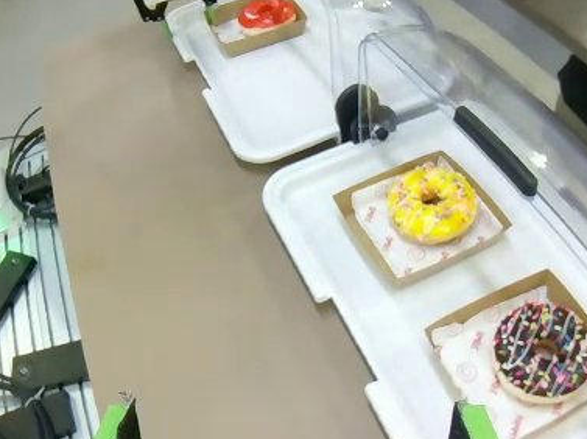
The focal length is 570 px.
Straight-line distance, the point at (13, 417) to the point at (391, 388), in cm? Estimated: 51.3 cm.
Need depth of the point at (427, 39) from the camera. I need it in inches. Depth: 21.3 in.
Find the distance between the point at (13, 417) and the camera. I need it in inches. I'd say 25.9 in.
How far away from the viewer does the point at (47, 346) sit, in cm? 73.0 cm.
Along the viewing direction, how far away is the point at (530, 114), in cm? That's 46.0 cm.
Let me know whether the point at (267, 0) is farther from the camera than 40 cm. Yes.
